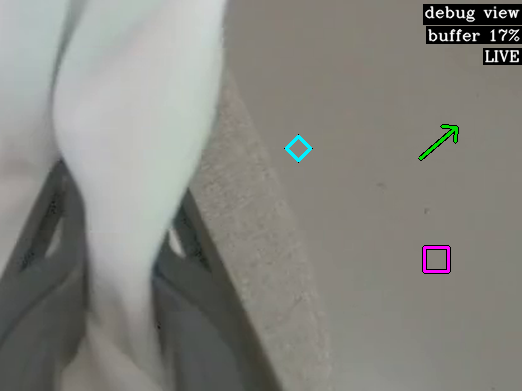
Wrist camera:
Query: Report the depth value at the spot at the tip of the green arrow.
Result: Roughly 67.7 cm.
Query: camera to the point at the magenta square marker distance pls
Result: Depth: 63.7 cm.
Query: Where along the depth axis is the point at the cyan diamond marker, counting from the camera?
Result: It's roughly 59.1 cm from the lens.
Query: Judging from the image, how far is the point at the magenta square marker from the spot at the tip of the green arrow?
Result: Approximately 13.8 cm.
